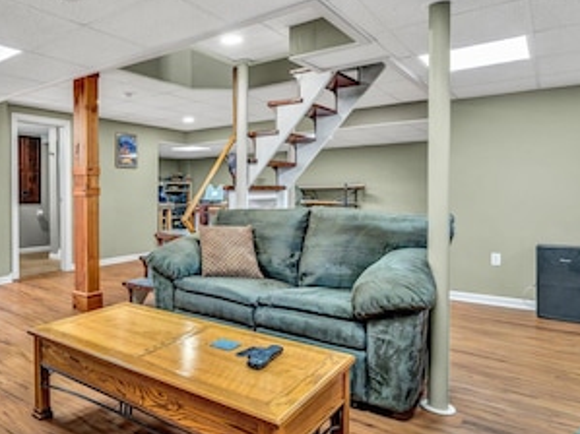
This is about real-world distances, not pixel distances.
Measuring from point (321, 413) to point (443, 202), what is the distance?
139cm

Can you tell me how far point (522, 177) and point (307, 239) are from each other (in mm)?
2712

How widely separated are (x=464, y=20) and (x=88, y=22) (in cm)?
221

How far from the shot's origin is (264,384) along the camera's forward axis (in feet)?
5.45

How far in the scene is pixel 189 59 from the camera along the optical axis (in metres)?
4.78

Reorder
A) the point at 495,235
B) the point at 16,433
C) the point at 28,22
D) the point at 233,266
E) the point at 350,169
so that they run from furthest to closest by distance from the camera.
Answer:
the point at 350,169 > the point at 495,235 > the point at 233,266 > the point at 28,22 > the point at 16,433

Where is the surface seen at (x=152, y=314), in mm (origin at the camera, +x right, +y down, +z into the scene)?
(-754, 529, 2369)

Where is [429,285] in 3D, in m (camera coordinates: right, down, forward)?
(0.63, 0.34, 2.57)

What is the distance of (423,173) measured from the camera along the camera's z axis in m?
7.30

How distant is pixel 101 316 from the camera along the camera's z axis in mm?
2258

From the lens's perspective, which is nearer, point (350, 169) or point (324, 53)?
point (324, 53)

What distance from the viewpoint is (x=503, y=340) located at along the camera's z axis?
410 cm

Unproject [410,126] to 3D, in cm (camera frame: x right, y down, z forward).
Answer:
(130, -109, 603)

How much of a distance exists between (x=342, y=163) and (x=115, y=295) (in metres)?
4.39

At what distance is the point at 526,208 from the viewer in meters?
5.18

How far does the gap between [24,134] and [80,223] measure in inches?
156

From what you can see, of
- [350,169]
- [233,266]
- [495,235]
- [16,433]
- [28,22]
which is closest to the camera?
[16,433]

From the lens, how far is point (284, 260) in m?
3.45

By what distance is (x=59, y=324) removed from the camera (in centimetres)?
207

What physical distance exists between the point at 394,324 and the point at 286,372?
0.85 metres

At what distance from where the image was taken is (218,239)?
343cm

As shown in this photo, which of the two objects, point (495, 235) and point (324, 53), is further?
point (495, 235)

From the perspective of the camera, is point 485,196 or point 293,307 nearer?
point 293,307
